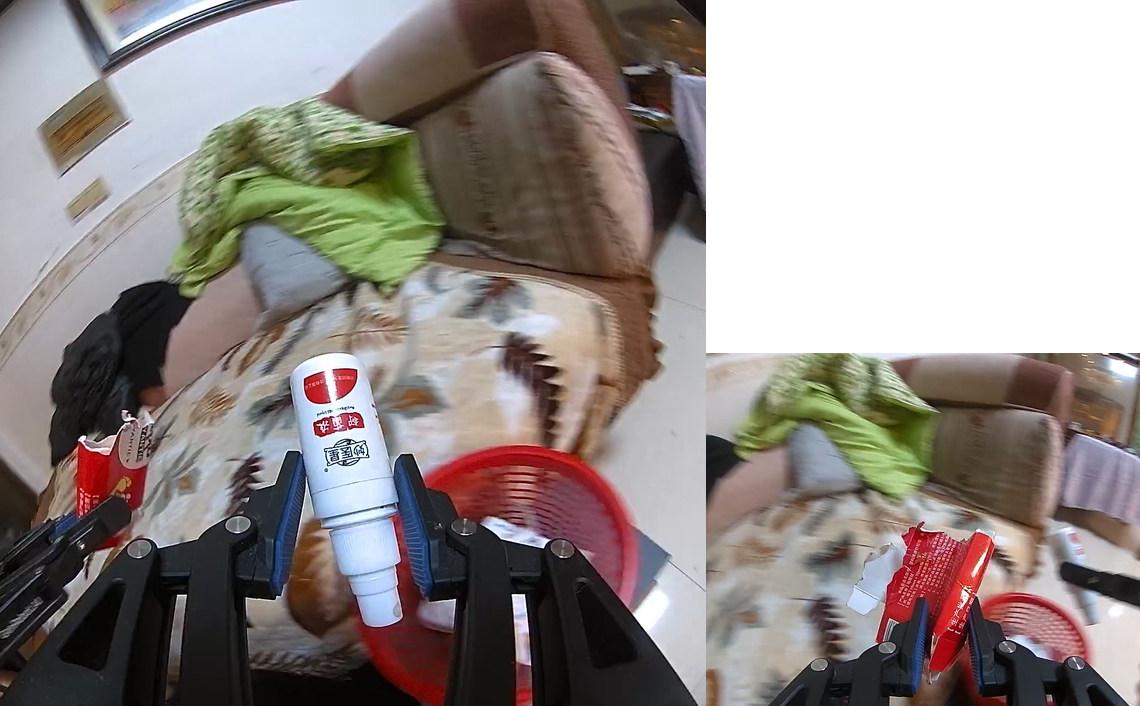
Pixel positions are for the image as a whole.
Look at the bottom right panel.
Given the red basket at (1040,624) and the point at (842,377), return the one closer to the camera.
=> The red basket at (1040,624) is in front.
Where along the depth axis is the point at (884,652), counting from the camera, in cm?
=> Estimated at 7.2 centimeters.
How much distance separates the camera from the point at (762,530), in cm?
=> Roughly 49.3 centimeters from the viewpoint.
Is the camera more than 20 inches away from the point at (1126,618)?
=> Yep
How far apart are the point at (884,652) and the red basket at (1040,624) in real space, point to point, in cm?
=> Close to 37.0 centimeters.
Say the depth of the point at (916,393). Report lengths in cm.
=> Its depth is about 78.2 centimeters.
